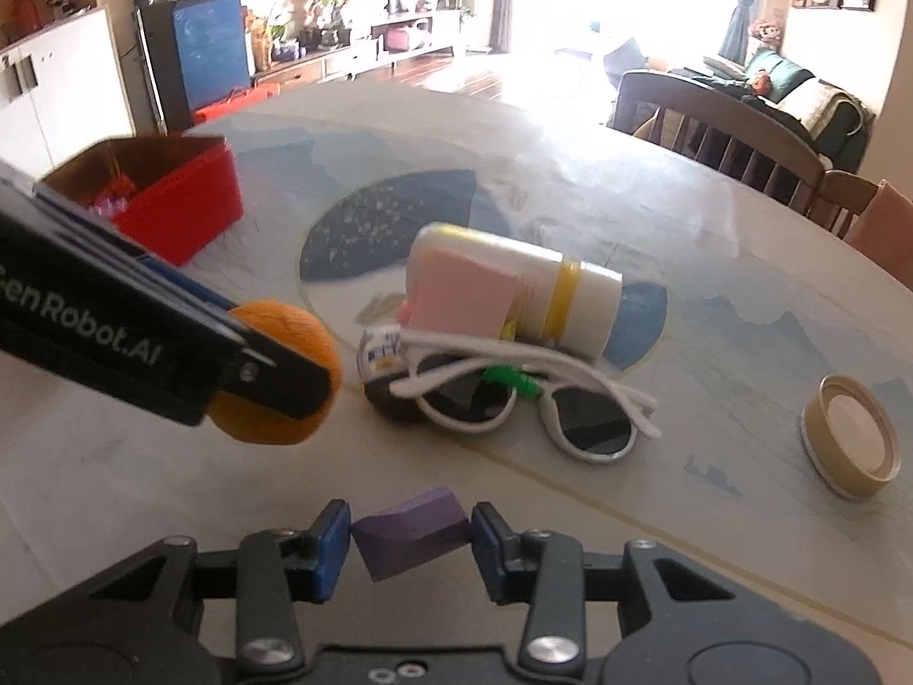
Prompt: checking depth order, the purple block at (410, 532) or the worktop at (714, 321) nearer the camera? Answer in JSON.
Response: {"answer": "purple block"}

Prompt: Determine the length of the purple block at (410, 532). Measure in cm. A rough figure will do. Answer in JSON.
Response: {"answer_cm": 3}

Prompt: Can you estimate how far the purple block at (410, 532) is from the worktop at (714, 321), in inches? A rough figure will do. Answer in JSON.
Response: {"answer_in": 10}

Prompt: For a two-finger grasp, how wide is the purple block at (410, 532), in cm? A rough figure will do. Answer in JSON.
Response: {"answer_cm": 2}

